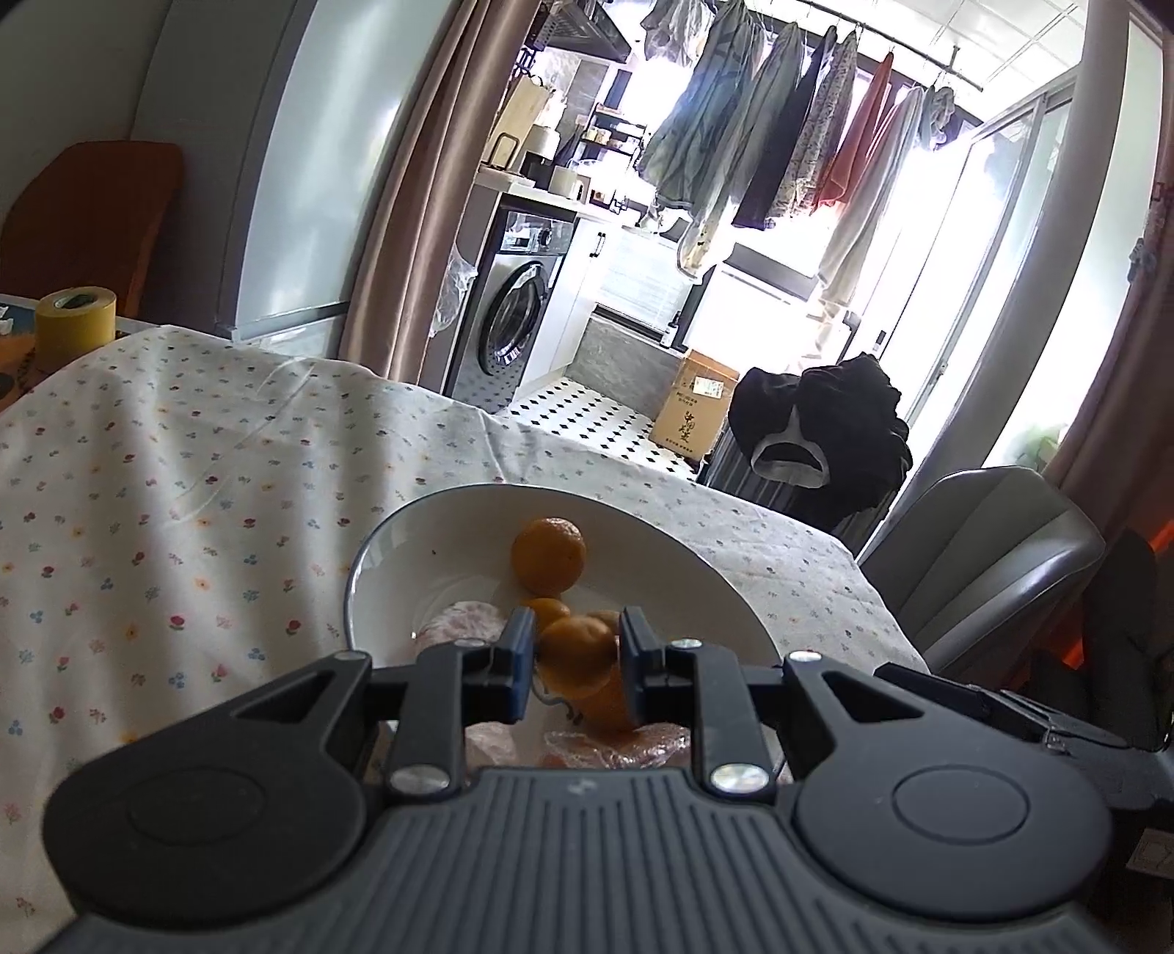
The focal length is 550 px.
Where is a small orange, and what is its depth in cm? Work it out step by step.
Position in the image: (548, 555)
Opposite edges: (511, 556), (585, 556)
Size in the image = 585 - 511 = 74 px
True size ~ 3.7 cm
Distance = focal length * true size / size in the image = 550 * 3.7 / 74 = 27.5 cm
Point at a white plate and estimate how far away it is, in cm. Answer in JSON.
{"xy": [442, 548], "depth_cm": 25.8}
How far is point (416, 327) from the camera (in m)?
1.201
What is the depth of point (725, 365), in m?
2.569
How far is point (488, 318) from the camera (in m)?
1.640
